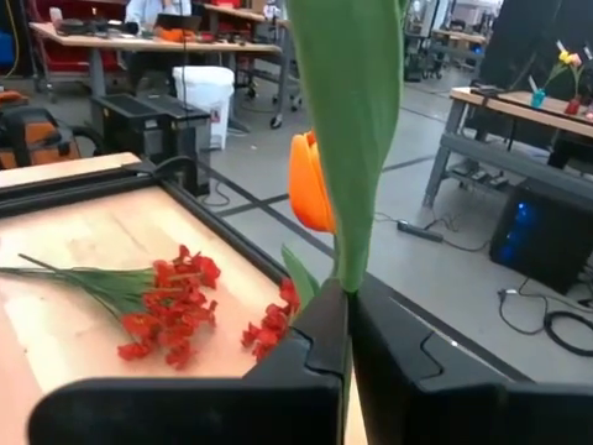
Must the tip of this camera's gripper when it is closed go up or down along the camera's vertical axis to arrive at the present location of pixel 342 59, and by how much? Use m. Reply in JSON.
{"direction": "up", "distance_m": 0.049}

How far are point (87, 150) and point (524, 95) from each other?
268.4 centimetres

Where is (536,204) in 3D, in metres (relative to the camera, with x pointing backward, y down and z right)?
(-2.008, -0.093, 1.247)

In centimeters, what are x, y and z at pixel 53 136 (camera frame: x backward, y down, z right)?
(-198.6, -41.8, -118.1)

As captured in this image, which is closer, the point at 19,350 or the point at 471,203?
the point at 19,350

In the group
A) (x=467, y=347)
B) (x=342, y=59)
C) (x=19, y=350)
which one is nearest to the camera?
(x=342, y=59)

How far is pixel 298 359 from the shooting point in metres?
0.062

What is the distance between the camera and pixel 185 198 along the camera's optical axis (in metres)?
0.752

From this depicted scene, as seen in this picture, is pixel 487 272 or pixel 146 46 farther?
pixel 146 46

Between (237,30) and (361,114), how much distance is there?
4374 mm

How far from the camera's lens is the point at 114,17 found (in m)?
3.310

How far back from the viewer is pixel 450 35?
4.681 metres

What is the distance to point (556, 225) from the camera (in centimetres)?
197.7

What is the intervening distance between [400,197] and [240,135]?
62.50 inches

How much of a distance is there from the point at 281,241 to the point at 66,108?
2358 mm

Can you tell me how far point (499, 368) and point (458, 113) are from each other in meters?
1.656

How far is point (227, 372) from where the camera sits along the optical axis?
44.6cm

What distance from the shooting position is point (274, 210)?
251.8 cm

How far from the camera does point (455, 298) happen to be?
6.511 ft

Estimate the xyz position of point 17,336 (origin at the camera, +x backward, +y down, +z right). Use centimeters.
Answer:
(-45.4, 12.8, -31.0)

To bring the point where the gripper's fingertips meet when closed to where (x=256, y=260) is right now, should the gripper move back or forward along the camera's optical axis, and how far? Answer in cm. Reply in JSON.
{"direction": "forward", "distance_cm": 50.5}

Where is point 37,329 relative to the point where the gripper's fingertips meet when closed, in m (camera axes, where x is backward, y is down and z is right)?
(-0.359, 0.104, -0.312)

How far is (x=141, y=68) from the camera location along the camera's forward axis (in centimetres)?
315.9

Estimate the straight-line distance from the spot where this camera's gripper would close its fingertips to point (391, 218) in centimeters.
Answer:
256.0

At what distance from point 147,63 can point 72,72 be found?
1032mm

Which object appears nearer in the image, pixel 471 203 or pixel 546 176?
pixel 546 176

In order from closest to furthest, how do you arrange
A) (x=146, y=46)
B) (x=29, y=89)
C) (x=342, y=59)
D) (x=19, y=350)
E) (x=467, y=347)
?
(x=342, y=59), (x=19, y=350), (x=467, y=347), (x=146, y=46), (x=29, y=89)
